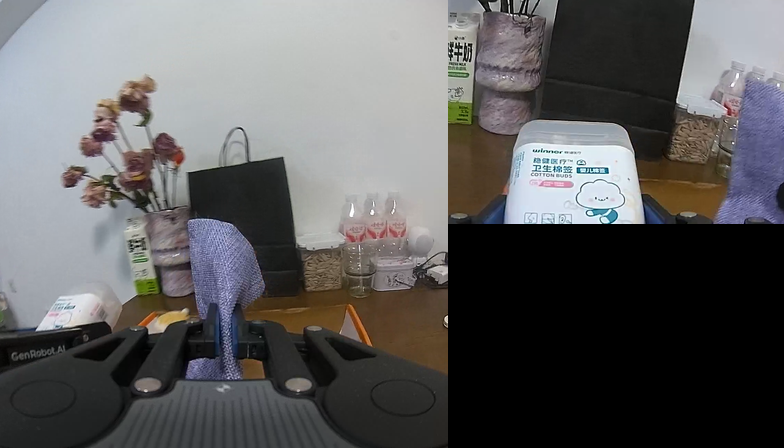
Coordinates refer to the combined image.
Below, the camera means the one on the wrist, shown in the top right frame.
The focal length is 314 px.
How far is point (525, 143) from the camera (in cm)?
15.2
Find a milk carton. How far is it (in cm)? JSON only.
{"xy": [458, 70], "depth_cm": 60.5}
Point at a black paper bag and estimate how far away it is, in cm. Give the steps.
Pixel: (620, 57)
Endpoints: (548, 56), (680, 79)
Span in pixels = sqrt((680 - 548)^2 + (79 - 56)^2) = 134 px
Physical span ≈ 25.2 cm
Distance from the camera = focal length * physical span / span in pixels = 314 * 25.2 / 134 = 59.1 cm
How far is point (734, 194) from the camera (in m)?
0.190
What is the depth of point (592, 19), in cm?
55.3
